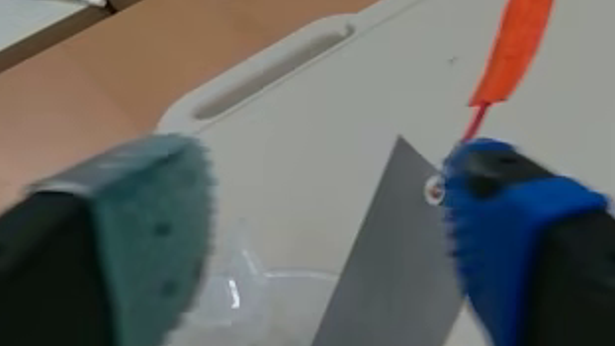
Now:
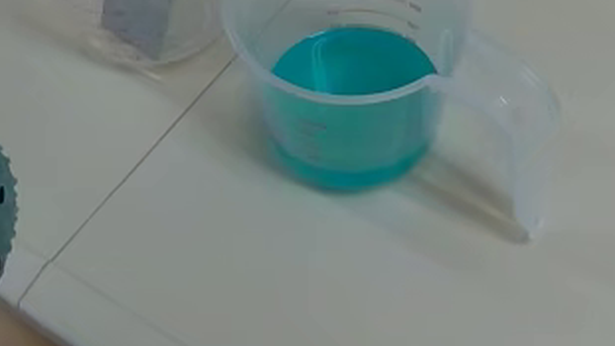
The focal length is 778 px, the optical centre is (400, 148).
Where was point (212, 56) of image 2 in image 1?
out of view
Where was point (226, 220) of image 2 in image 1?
out of view
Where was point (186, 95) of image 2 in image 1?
out of view
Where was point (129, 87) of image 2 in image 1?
out of view
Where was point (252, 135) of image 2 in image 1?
out of view
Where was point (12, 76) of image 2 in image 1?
out of view
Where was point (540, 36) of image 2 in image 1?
out of view
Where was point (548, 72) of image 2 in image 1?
out of view
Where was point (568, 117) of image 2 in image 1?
out of view
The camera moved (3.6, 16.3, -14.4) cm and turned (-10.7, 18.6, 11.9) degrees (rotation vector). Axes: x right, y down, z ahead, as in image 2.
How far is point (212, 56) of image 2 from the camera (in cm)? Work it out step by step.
In image 1: out of view, so can't triangulate
Depth by eye ≈ 38.8 cm
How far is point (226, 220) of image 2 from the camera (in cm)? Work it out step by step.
In image 1: out of view, so can't triangulate
Depth by eye ≈ 34.0 cm
